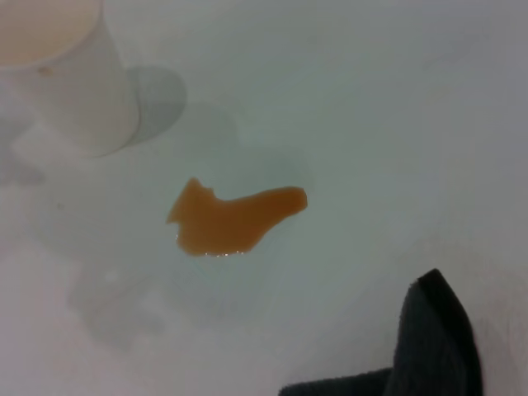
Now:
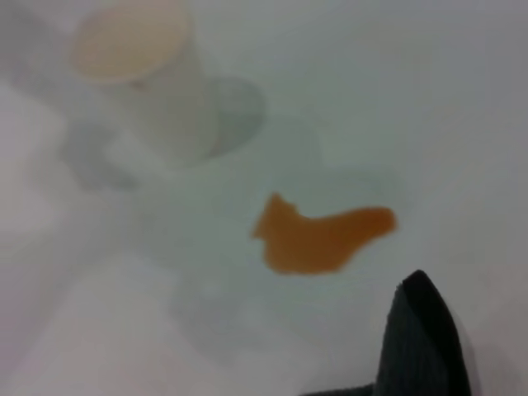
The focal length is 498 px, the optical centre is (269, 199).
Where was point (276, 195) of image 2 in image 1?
[194, 181]
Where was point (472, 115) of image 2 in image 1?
[380, 98]
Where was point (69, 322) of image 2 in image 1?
out of view
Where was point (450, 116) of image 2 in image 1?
[361, 100]
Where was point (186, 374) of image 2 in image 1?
[96, 359]
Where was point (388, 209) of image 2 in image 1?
[300, 189]
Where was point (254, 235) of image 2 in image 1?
[170, 220]
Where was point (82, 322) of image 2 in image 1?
out of view
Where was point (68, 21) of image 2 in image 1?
out of view
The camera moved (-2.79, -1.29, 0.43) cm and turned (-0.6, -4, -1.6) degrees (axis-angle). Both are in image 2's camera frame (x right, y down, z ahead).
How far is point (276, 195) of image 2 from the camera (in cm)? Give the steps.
In image 1: (194, 181)
Lens distortion: small
With the camera's turn undone = (194, 181) rotated by (0.6, 4, 1.6) degrees = (230, 174)
Disparity in x = 230 - 276 = -46 px
Pixels from centre = 230 - 269 = -39 px
Depth = (focal length * move right - pixels from centre * move ahead) / disparity = (498 * (-2.79) - (-39) * 0.43) / (-46) = (-1389.42 - (-16.77)) / (-46) = -1372.65 / (-46) = 29.8 cm
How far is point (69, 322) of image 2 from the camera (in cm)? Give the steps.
In image 1: out of view, so can't triangulate
Depth by eye: about 27.8 cm
